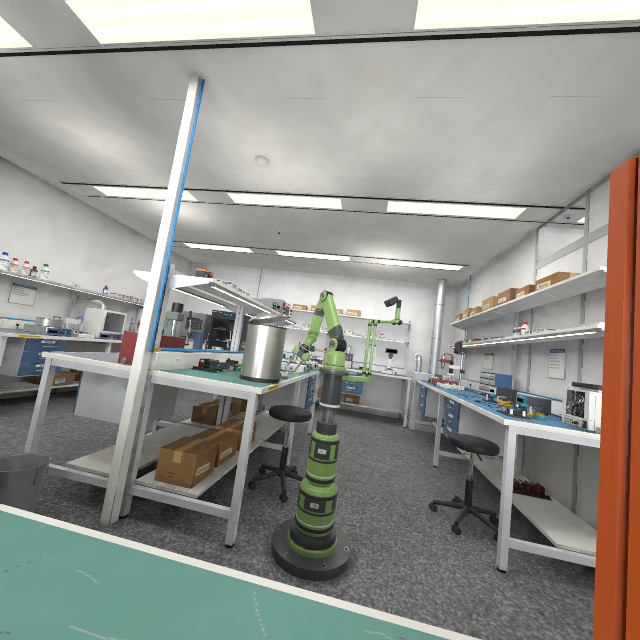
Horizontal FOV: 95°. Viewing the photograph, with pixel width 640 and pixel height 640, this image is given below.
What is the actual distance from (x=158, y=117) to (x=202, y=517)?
2725 millimetres

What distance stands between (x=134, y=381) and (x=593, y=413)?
2.516 metres

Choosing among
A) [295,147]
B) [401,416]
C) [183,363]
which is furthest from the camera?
[401,416]

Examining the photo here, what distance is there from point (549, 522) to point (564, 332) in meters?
1.192

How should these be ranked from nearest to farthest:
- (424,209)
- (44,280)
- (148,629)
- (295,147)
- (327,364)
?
(148,629) → (327,364) → (295,147) → (424,209) → (44,280)

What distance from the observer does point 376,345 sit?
219.09 inches

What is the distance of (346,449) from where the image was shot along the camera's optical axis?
320.5 cm

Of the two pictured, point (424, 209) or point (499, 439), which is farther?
point (424, 209)

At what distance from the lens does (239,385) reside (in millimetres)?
1541

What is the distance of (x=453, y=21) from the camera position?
1.292 metres

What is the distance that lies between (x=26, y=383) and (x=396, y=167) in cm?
458.9

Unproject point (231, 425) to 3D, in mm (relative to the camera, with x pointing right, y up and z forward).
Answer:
(-713, -850, 2339)

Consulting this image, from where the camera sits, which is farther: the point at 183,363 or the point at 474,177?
the point at 474,177

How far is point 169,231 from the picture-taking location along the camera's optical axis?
1.660 meters

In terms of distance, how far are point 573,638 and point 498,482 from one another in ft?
3.879

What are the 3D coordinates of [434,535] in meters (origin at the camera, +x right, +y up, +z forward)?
(0.713, -1.342, 1.809)

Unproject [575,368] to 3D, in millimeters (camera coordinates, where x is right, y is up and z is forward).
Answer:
(1922, -365, 2185)

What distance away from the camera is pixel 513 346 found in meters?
3.059

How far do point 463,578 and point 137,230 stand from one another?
5723 millimetres

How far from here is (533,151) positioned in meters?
1.975

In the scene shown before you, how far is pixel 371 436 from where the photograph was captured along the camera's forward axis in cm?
387.4

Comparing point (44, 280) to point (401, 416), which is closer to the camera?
point (44, 280)

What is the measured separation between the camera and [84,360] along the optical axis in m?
1.702
